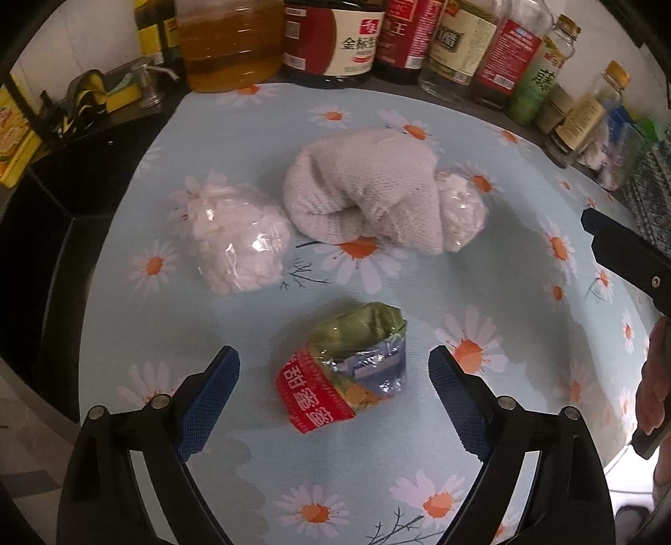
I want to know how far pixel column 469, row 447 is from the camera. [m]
The distance between the lens and pixel column 469, row 447 is 0.067 m.
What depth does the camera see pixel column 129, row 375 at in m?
From the look of it, pixel column 129, row 375 is 0.111 m from the camera.
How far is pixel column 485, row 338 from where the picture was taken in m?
Relative to the camera, pixel column 485, row 338 sits at a depth of 0.143 m.
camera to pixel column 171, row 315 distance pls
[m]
In this image, the depth of pixel column 171, row 315 is roughly 0.127 m.
